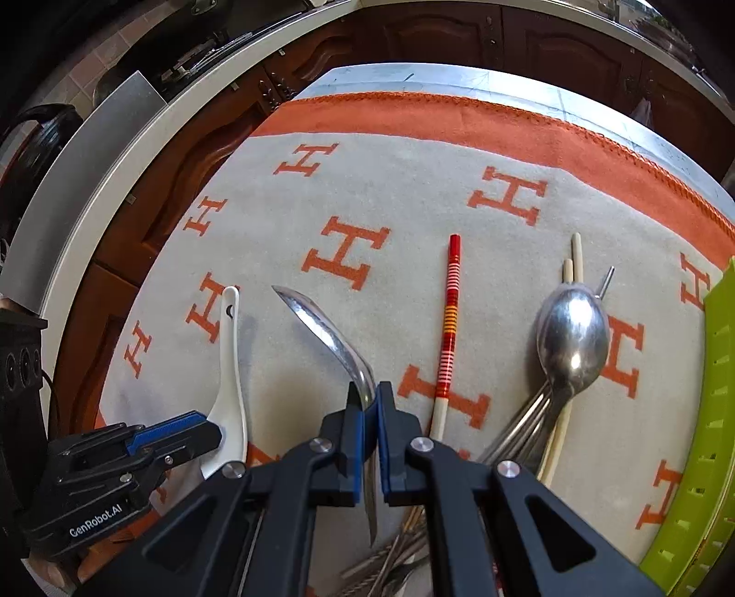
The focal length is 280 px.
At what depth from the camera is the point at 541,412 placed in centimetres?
10.5

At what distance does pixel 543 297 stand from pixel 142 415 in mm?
311

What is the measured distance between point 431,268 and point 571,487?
0.143 meters

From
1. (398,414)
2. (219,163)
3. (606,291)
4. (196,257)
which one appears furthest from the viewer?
(219,163)

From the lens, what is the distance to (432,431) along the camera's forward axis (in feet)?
0.400

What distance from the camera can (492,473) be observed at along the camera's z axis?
0.210 ft

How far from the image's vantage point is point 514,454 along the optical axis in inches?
4.15

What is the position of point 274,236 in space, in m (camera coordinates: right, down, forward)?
(-0.069, -0.059, 0.192)

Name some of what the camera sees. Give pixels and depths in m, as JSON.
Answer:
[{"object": "metal spoon", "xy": [322, 331], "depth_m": 0.122}]

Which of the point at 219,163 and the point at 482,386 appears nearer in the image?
the point at 482,386

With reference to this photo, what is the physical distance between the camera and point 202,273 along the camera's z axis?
0.203 meters

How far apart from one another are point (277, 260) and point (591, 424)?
0.216 metres

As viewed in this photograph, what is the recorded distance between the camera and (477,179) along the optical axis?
0.542 ft

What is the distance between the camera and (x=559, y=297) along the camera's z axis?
0.119 meters

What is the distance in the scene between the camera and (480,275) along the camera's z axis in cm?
14.4

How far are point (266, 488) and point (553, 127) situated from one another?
303 mm

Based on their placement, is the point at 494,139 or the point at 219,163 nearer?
the point at 494,139

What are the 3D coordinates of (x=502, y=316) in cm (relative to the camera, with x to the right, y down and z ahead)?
(6.9, 0.0, 13.3)
